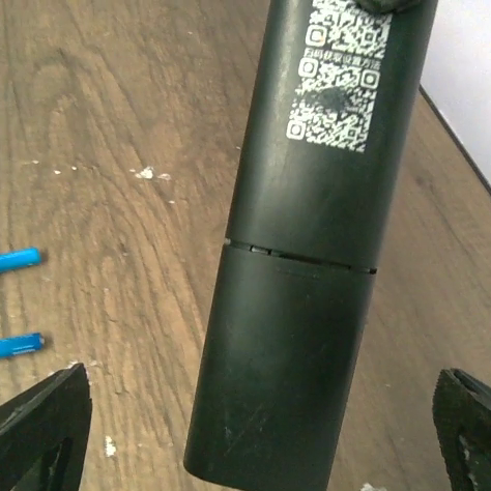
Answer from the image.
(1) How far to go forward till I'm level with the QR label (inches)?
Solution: 1.3 in
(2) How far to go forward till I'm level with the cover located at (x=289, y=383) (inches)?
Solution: 0.3 in
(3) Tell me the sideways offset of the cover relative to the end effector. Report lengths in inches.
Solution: Right by 0.1 in
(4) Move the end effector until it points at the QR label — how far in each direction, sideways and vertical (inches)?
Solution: Right by 0.6 in and up by 2.8 in
